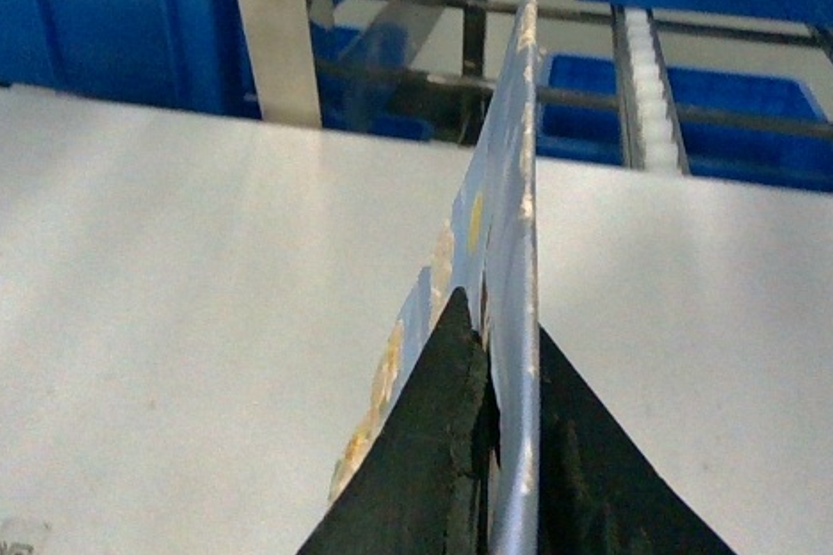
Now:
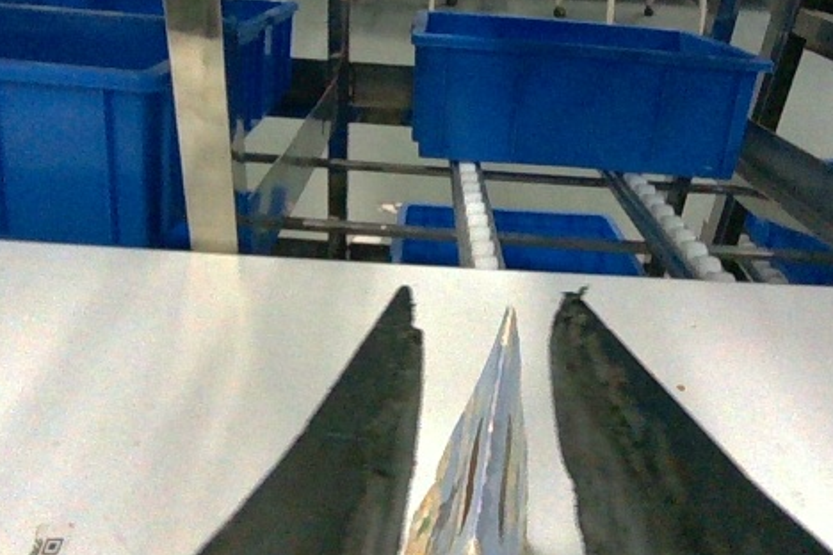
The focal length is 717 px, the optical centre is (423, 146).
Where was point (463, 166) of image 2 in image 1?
[631, 14]
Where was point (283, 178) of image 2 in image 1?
[402, 19]
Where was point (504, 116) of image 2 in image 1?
out of view
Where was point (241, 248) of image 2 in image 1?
[328, 114]
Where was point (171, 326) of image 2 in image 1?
[222, 226]
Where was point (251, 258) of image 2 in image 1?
[337, 136]
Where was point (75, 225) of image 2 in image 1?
[135, 73]
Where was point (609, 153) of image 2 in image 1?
out of view
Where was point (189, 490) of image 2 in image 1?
[212, 490]
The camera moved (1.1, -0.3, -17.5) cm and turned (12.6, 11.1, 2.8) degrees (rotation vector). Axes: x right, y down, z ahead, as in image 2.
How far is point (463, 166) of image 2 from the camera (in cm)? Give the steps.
Same point in image 1: (631, 14)
Lens distortion: small
With the camera's turn undone = (631, 14) rotated by (-12.6, -11.1, -2.8) degrees = (482, 169)
Disparity in x = 482 − 463 = 19 px
Pixels from centre = 482 − 423 = 59 px
Depth = (focal length × move right − pixels from centre × move ahead) ÷ disparity = (717 × 1.1 − 59 × (-17.5)) ÷ 19 = (788.7 − (-1032.5)) ÷ 19 = 1821.2 ÷ 19 = 95.9 cm
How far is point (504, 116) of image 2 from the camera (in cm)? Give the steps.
Same point in image 1: out of view, so can't triangulate
Estimated depth ≈ 95.8 cm
